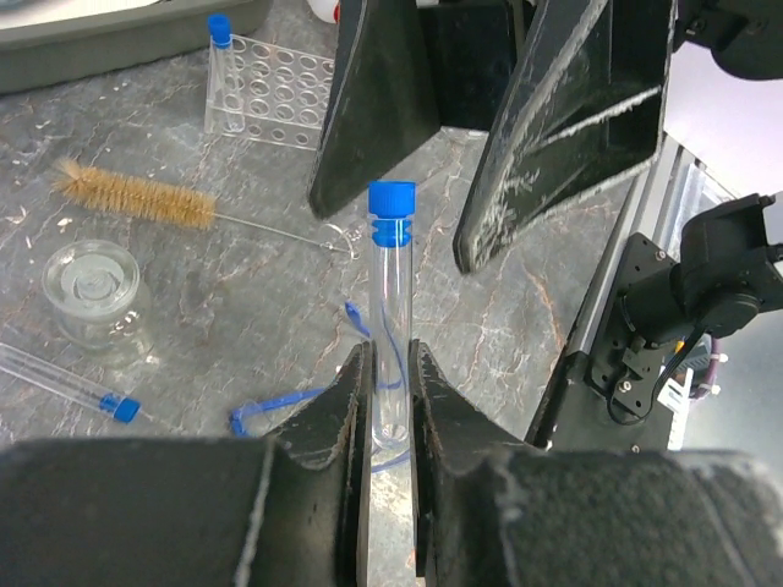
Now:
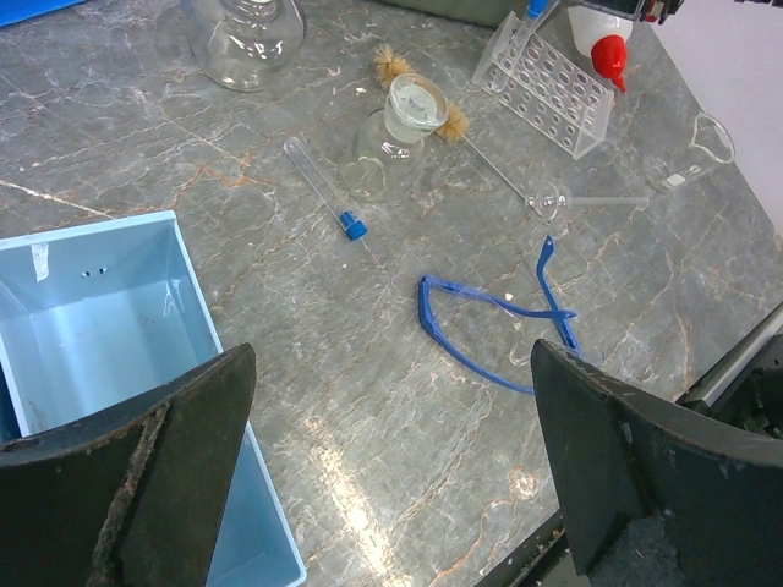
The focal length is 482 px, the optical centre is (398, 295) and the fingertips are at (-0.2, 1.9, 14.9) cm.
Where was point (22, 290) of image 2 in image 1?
out of view
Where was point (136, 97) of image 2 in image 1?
out of view
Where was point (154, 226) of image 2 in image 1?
out of view
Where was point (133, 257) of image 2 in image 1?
out of view
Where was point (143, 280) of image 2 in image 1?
out of view
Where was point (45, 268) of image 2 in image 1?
out of view
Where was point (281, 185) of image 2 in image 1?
[7, 408]
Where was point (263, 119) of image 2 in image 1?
out of view
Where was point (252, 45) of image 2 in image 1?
out of view
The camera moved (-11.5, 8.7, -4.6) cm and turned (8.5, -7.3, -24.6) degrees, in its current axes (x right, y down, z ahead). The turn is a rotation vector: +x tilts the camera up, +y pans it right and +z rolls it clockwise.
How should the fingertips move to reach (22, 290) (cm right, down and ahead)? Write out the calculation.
In image 1: out of view, so can't triangulate
Estimated depth ≈ 21.4 cm
Right of the camera ≈ -17.0 cm
Down from the camera ≈ -0.2 cm
Offset = (right, down, depth) − fingertips = (-17.0, -0.2, 21.4) − (-0.2, 1.9, 14.9) = (-16.8, -2.1, 6.5) cm
Between the fingers? no
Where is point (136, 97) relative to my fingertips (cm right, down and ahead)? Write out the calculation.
In image 1: out of view, so can't triangulate
Estimated depth ≈ 30.1 cm
Right of the camera ≈ -16.6 cm
Down from the camera ≈ -12.6 cm
Offset = (right, down, depth) − fingertips = (-16.6, -12.6, 30.1) − (-0.2, 1.9, 14.9) = (-16.4, -14.5, 15.2) cm
Between the fingers? no
